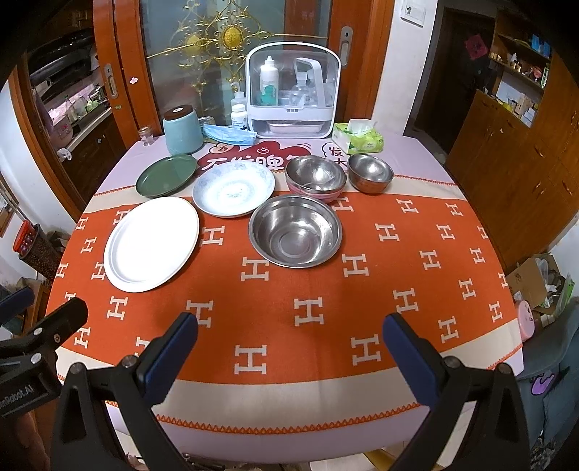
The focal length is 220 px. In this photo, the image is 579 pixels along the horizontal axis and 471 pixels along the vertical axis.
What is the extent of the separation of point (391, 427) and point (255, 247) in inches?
13.92

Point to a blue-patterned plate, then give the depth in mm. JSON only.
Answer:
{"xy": [233, 188], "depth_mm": 468}

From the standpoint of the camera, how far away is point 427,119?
2331mm

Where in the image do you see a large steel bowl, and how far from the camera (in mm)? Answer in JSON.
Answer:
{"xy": [295, 230], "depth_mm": 411}

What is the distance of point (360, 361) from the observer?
0.287 metres

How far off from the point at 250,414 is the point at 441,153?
3.148 metres

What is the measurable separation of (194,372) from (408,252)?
1.433ft

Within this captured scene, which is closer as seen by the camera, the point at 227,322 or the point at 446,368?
the point at 446,368

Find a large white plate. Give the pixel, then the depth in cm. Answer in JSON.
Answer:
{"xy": [152, 244], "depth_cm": 38.1}

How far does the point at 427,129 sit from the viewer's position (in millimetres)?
2407

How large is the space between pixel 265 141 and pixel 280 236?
36.7cm

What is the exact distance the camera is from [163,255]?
0.369 meters

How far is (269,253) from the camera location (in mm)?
367

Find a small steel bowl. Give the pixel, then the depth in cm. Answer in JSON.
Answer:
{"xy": [370, 173], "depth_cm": 48.0}

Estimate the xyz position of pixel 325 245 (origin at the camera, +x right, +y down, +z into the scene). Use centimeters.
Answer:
(6.0, -0.7, 37.4)

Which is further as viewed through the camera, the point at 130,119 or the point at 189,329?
the point at 130,119

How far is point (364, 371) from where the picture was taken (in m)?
0.279

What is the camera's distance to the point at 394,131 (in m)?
0.717

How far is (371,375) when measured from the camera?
0.901 ft

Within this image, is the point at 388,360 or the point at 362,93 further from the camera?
the point at 362,93

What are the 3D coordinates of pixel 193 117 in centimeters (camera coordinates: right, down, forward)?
(-27.1, -37.0, 49.6)

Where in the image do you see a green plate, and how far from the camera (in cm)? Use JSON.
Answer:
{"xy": [167, 176], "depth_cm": 49.8}
